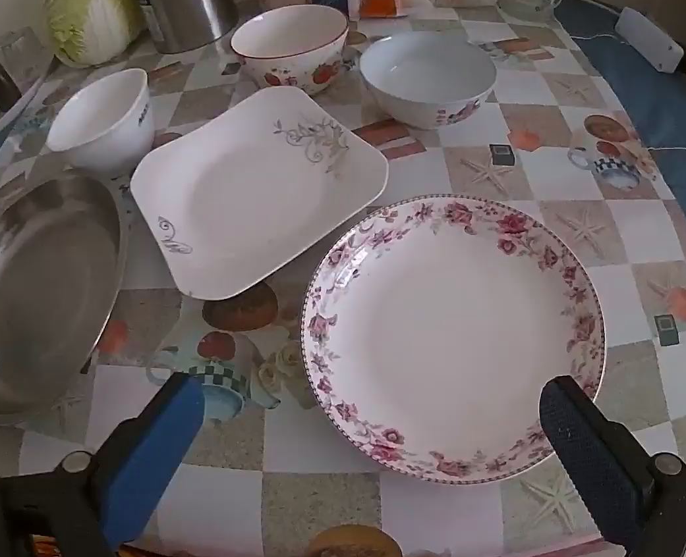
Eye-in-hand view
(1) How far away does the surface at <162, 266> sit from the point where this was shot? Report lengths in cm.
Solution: 28.9
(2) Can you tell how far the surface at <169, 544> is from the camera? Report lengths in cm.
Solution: 19.3
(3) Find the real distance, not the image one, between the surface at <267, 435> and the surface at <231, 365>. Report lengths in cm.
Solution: 5.0
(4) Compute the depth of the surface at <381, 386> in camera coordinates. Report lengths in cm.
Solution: 22.8
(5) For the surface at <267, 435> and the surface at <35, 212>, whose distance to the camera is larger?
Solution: surface at <35, 212>
